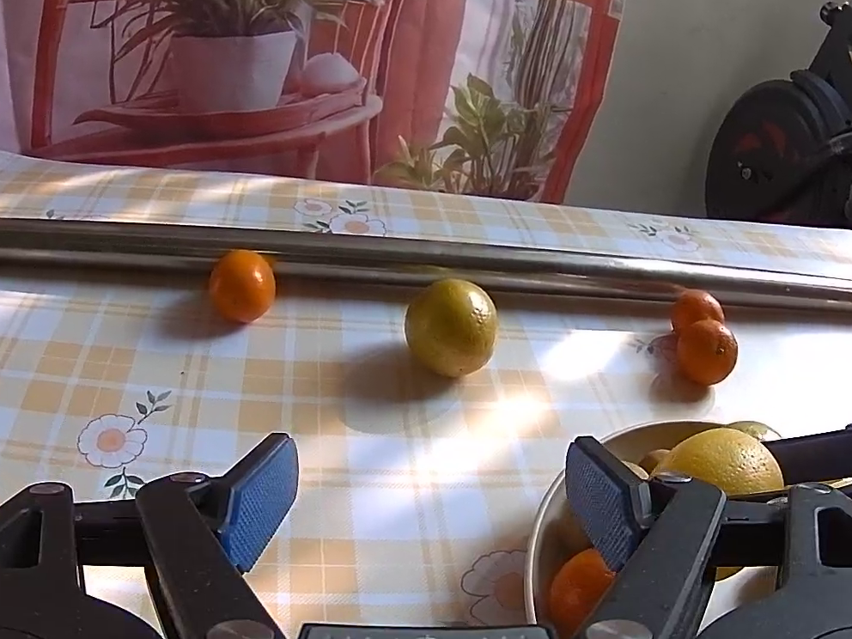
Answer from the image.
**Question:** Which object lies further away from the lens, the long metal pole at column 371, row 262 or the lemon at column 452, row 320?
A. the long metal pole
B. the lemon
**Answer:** A. the long metal pole

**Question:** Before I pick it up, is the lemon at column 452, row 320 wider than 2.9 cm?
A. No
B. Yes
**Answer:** B. Yes

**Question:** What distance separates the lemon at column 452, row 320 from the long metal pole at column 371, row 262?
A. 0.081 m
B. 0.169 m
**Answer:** A. 0.081 m

